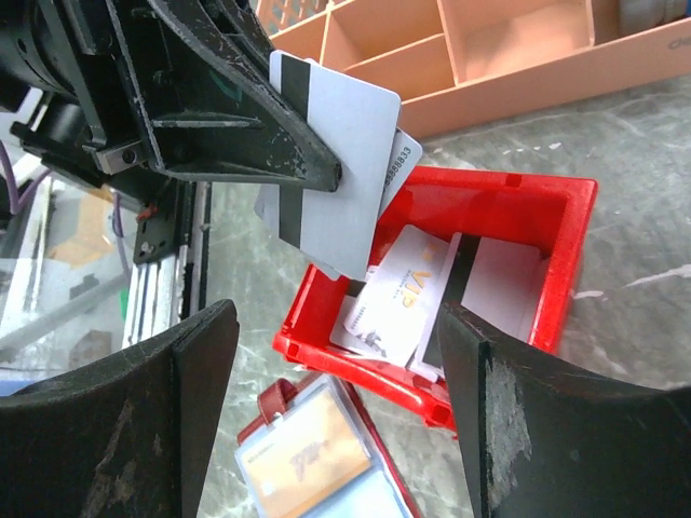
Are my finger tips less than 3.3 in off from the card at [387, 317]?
no
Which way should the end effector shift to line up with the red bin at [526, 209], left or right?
I'm going with right.
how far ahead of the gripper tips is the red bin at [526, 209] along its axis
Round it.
0.07 m more.
